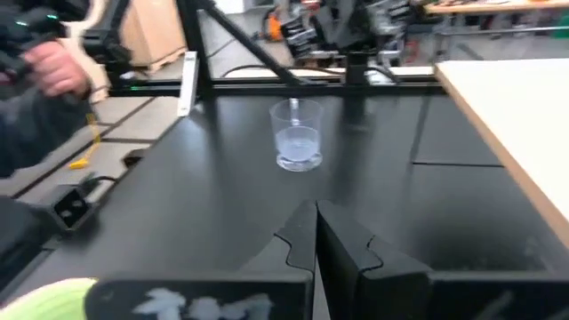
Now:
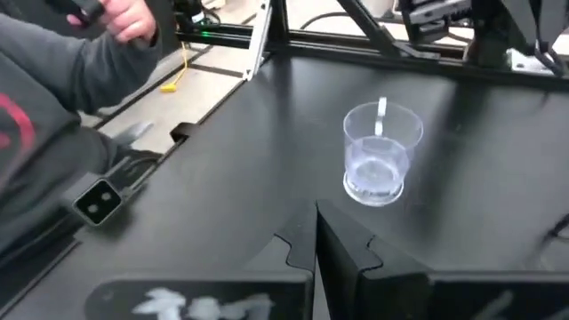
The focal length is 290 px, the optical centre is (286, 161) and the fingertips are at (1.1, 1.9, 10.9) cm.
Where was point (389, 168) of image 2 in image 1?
[308, 146]
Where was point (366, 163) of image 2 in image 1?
[292, 145]
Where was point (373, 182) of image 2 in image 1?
[299, 154]
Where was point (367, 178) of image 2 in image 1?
[294, 151]
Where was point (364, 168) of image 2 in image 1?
[291, 148]
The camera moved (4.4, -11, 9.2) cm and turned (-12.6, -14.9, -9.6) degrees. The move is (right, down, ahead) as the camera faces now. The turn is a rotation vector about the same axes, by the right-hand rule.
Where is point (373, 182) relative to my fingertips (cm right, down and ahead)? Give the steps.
In image 1: (299, 154)
Lens distortion: small
Without the rotation = (299, 154) rotated by (12.6, 14.9, 9.6) degrees = (386, 96)
Parallax in y = 96 - 182 = -86 px
Pixels from centre = 96 - 161 = -65 px
Depth = (focal length * move down - pixels from centre * move ahead) / parallax = (290 * (-11) - (-65) * 9.2) / (-86) = (-3190 - (-598)) / (-86) = -2592 / (-86) = 30.1 cm
Right of the camera = (x - centre x) * depth / focal length = (373 - 286) * 30.1 / 290 = 9.0 cm
Down from the camera = (y - centre y) * depth / focal length = (182 - 161) * 30.1 / 290 = 2.2 cm
Offset = (right, down, depth) - fingertips = (9.0, 2.2, 30.1) - (1.1, 1.9, 10.9) = (7.9, 0.3, 19.2) cm
Is that point where the fingertips would close? no
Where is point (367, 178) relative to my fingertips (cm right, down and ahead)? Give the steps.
In image 1: (294, 151)
Lens distortion: small
Without the rotation = (294, 151) rotated by (12.6, 14.9, 9.6) degrees = (381, 92)
Parallax in y = 92 - 178 = -86 px
Pixels from centre = 92 - 161 = -69 px
Depth = (focal length * move down - pixels from centre * move ahead) / parallax = (290 * (-11) - (-69) * 9.2) / (-86) = (-3190 - (-634.8)) / (-86) = -2555.2 / (-86) = 29.7 cm
Right of the camera = (x - centre x) * depth / focal length = (367 - 286) * 29.7 / 290 = 8.3 cm
Down from the camera = (y - centre y) * depth / focal length = (178 - 161) * 29.7 / 290 = 1.7 cm
Offset = (right, down, depth) - fingertips = (8.3, 1.7, 29.7) - (1.1, 1.9, 10.9) = (7.2, -0.2, 18.8) cm
Is that point where the fingertips would close? no
